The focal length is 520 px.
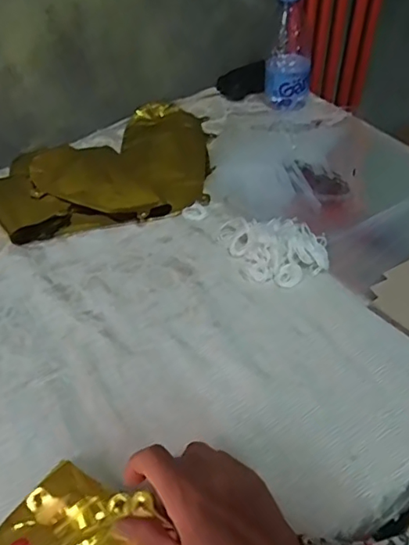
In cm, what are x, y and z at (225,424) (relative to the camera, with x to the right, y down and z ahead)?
(1.7, 12.3, 42.1)

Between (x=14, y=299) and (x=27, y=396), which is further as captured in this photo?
(x=14, y=299)

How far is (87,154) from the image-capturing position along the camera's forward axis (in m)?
0.724

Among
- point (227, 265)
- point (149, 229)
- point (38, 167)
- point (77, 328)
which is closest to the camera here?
point (77, 328)

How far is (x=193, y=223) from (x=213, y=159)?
0.116m

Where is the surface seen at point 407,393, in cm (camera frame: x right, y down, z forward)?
(16.4, 9.8, 42.2)

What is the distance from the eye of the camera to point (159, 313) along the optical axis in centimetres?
51.8

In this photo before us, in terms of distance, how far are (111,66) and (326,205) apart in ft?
1.143

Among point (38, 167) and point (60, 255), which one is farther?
point (38, 167)

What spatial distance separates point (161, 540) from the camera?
317 mm

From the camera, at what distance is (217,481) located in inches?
12.45

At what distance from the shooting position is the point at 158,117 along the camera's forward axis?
2.565 ft

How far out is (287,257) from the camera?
0.542 m

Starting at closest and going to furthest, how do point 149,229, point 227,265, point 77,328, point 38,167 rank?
point 77,328, point 227,265, point 149,229, point 38,167

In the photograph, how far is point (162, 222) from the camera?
61.7 cm

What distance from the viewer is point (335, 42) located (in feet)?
3.016

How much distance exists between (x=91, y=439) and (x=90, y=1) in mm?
528

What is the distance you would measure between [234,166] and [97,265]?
220 mm

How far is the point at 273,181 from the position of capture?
2.132 ft

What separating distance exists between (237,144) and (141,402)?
0.393 meters

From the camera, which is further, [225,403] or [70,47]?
[70,47]

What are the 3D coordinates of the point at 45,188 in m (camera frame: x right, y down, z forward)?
(-0.199, -0.106, 0.656)

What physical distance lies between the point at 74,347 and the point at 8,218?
0.700ft
